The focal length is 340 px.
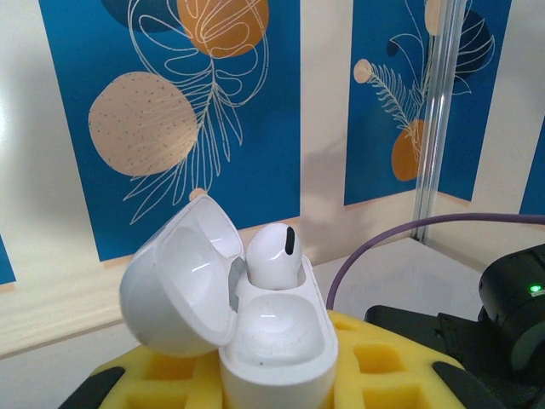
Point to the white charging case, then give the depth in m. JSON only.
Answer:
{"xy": [277, 342], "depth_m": 0.058}

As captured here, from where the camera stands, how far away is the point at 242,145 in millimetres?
651

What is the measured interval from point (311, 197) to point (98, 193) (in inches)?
17.09

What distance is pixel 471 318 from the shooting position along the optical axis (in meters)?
0.619

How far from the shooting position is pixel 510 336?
0.180 metres

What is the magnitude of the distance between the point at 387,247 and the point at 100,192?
2.254 feet

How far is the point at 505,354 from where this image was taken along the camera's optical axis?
0.183m

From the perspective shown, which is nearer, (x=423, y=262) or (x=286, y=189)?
(x=286, y=189)

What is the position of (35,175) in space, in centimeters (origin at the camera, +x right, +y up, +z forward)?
(-36.6, 4.1, 51.0)

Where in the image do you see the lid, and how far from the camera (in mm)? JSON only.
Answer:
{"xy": [174, 285], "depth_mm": 49}

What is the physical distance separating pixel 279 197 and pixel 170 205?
0.758 ft

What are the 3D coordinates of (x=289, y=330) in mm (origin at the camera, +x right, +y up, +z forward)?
(3, -23, 60)

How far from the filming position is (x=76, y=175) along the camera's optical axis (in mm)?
535

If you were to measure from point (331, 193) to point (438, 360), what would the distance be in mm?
741

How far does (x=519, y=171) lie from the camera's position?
2.364 feet

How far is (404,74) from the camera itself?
0.788 metres

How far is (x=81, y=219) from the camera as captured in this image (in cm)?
55.8

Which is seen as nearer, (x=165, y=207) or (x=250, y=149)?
(x=165, y=207)

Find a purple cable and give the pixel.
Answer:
(377, 239)

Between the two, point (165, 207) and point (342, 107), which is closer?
point (165, 207)
